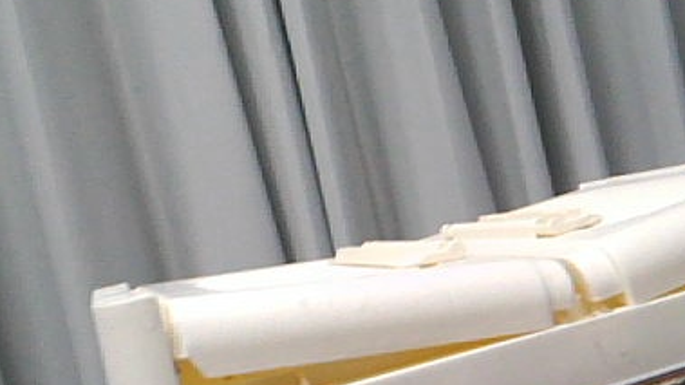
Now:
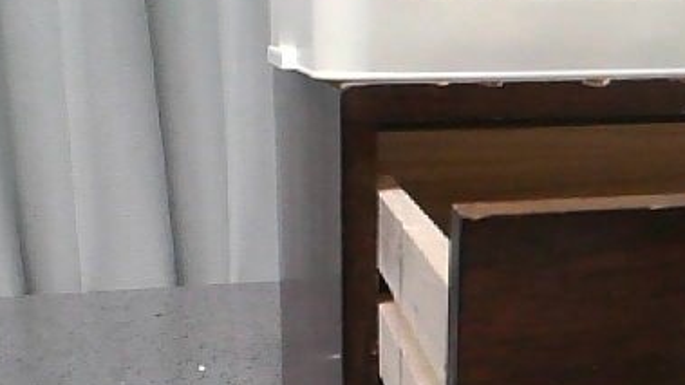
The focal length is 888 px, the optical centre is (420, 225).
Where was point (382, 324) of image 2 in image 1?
out of view
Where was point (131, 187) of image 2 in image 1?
out of view
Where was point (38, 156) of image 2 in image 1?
out of view
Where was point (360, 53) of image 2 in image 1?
out of view
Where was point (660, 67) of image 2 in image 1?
out of view
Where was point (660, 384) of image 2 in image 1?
out of view
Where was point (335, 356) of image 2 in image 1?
out of view
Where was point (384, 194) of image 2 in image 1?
out of view
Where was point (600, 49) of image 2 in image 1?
out of view
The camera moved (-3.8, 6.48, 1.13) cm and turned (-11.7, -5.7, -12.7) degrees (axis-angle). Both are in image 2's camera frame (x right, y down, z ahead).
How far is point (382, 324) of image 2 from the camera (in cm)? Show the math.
In image 1: out of view, so can't triangulate
Estimated depth ≈ 28.3 cm
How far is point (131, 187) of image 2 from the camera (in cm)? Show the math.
In image 1: out of view, so can't triangulate
Estimated depth ≈ 78.4 cm
